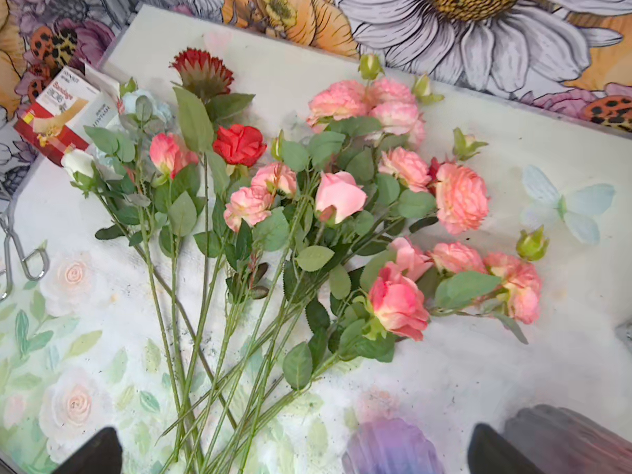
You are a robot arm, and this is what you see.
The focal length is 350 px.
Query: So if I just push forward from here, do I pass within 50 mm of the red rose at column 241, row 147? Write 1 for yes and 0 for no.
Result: 0
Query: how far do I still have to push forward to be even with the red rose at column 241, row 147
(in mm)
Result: 434
